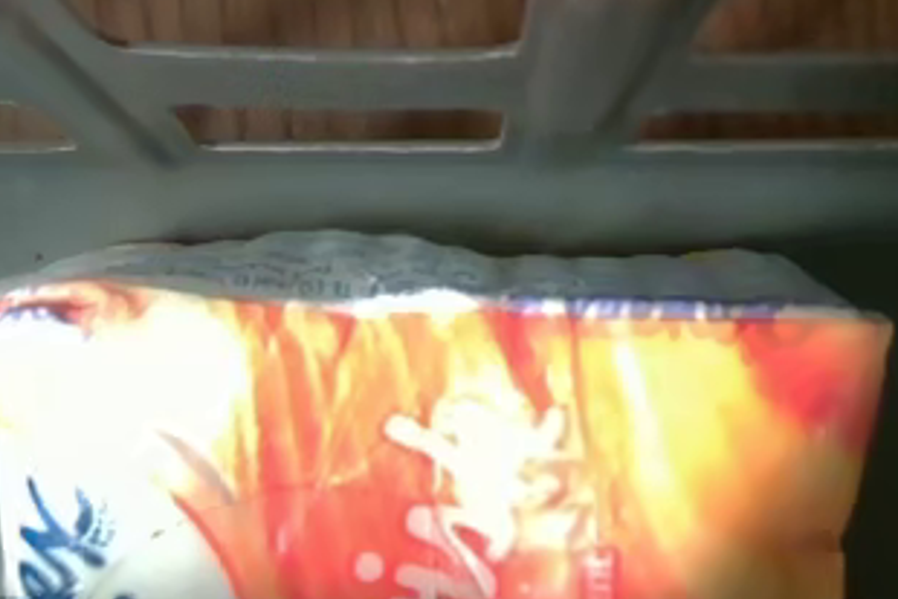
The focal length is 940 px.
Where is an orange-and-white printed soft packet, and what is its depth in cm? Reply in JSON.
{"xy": [424, 487], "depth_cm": 6.8}
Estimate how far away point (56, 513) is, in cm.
6.8
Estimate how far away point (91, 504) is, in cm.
6.8
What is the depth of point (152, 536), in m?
0.068
